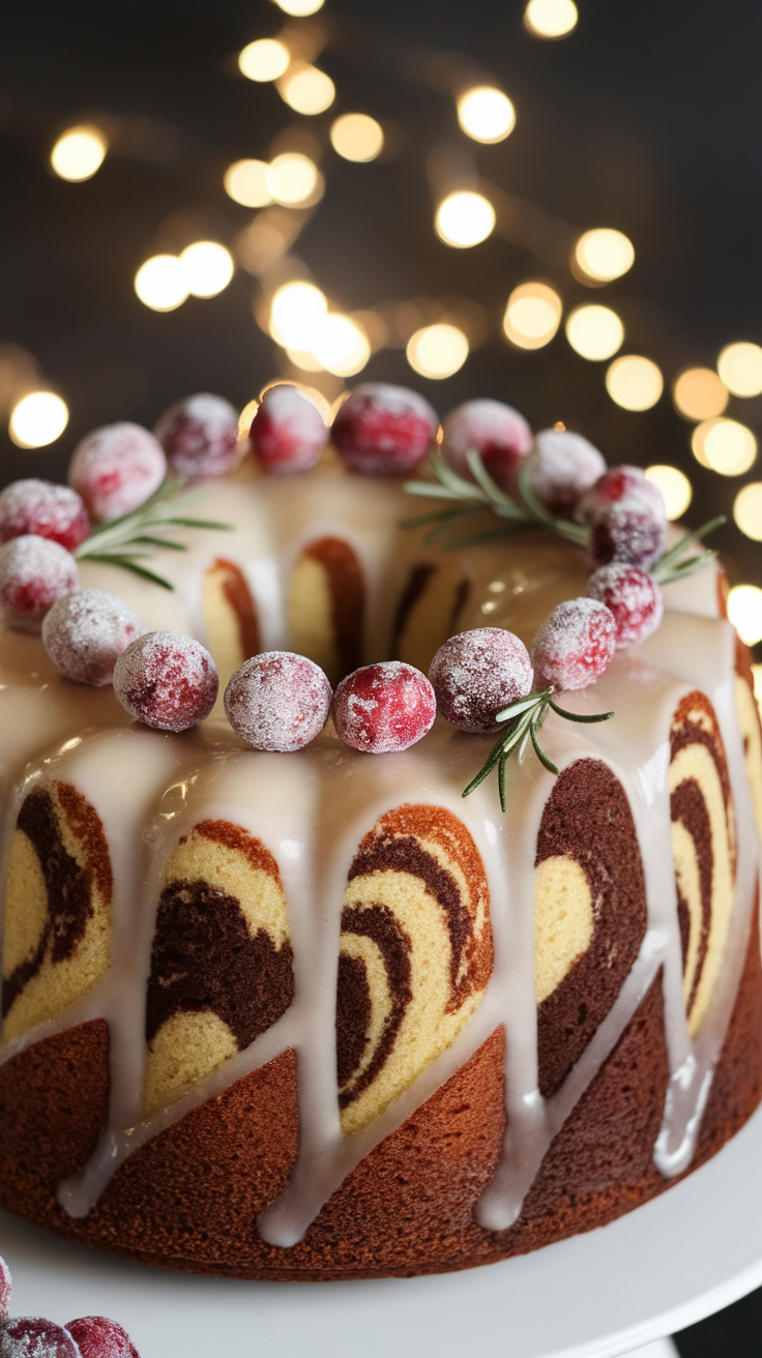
A grasp on the red cranberry @ (279,701) requires a jaw opening of about 0.019 m.
From the image, the width of the sugared cranberry @ (383,430) is estimated at 0.021 m.
Depth-wise, of the sugared cranberry @ (383,430) and the red cranberry @ (279,701), the nearer is the red cranberry.
